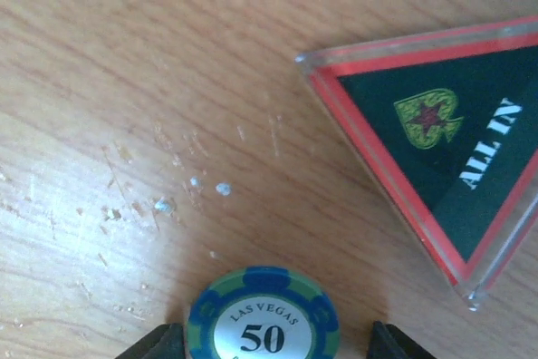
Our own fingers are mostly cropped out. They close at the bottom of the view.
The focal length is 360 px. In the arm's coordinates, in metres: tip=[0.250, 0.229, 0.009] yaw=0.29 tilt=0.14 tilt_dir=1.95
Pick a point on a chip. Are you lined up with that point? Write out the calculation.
Chip: at (262, 330)
Where the gripper would land: (276, 342)
Offset right in the picture ~ -0.003 m
Offset up in the picture ~ 0.006 m
Picture right, in the arm's axes = (cos(yaw), sin(yaw)) = (cos(0.29), sin(0.29)) = (0.958, 0.286)
Picture up, in the arm's axes = (-sin(yaw), cos(yaw)) = (-0.286, 0.958)
Move = offset right * picture right + offset up * picture up = -0.003 * (0.958, 0.286) + 0.006 * (-0.286, 0.958) = (-0.005, 0.005) m
Goal = tip + move = (0.250, 0.229) + (-0.005, 0.005) = (0.245, 0.234) m
Length of the move = sqrt((-0.005)**2 + 0.005**2) = 0.007 m
Lined up (within 0.02 m)? 0.007 < 0.02, so yes
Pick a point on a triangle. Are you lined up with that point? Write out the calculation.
Triangle: at (452, 136)
Where the gripper would land: (276, 342)
Offset right in the picture ~ 0.037 m
Offset up in the picture ~ 0.055 m
Picture right, in the arm's axes = (cos(yaw), sin(yaw)) = (cos(0.29), sin(0.29)) = (0.958, 0.286)
Picture up, in the arm's axes = (-sin(yaw), cos(yaw)) = (-0.286, 0.958)
Move = offset right * picture right + offset up * picture up = 0.037 * (0.958, 0.286) + 0.055 * (-0.286, 0.958) = (0.020, 0.063) m
Goal = tip + move = (0.250, 0.229) + (0.020, 0.063) = (0.270, 0.292) m
Length of the move = sqrt(0.020**2 + 0.063**2) = 0.066 m
Lined up (within 0.02 m)? 0.066 >= 0.02, so no
